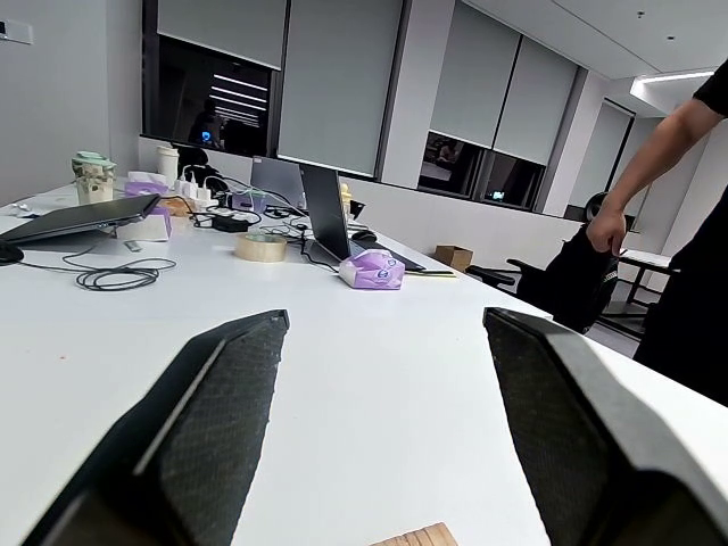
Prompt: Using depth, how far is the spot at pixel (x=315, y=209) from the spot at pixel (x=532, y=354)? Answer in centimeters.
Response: approx. 99.0 centimeters

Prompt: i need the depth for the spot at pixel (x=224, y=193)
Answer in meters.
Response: approx. 1.319 meters

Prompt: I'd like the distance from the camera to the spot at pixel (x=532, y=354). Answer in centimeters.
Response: approx. 7.2 centimeters

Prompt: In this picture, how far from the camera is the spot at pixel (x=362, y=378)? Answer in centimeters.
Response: approx. 39.8 centimeters

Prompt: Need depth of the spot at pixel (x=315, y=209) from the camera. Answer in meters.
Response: approx. 1.003 meters

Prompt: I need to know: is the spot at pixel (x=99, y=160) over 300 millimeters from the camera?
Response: yes

